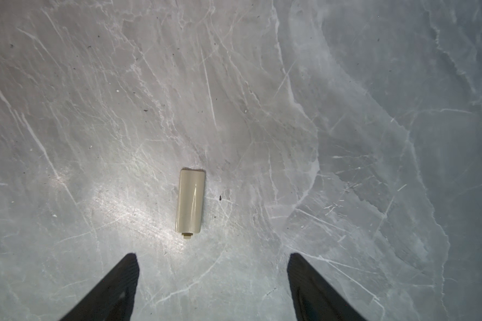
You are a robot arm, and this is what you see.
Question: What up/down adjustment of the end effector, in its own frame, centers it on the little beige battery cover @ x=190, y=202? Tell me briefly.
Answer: It's 0.027 meters down.

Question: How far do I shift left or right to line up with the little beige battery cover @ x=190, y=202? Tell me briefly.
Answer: My estimate is 0.022 meters to the left.

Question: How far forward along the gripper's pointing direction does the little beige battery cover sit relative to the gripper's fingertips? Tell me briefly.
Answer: 0.078 meters from the fingertips.

